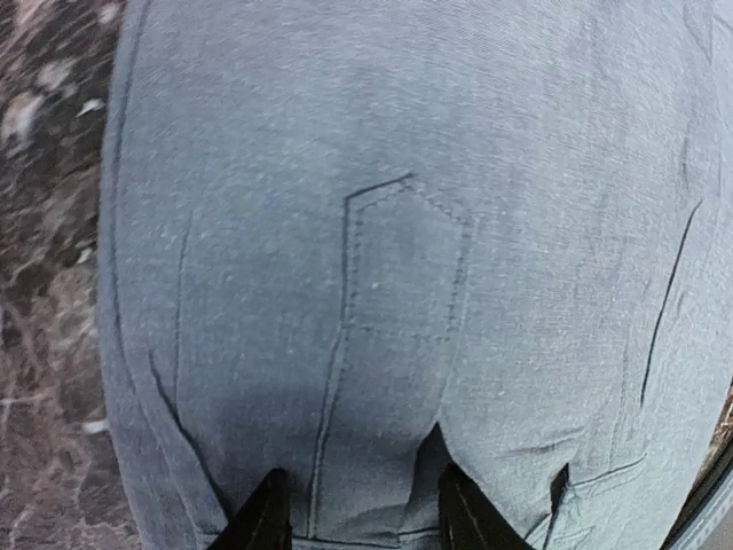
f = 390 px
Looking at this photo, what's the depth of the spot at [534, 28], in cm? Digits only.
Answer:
8.3
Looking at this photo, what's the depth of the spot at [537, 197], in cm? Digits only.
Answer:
8.8
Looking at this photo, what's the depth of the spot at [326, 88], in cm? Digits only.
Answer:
8.0
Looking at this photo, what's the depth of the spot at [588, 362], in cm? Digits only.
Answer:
9.7
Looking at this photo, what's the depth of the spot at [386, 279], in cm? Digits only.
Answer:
8.6
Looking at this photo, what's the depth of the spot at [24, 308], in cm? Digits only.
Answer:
7.6
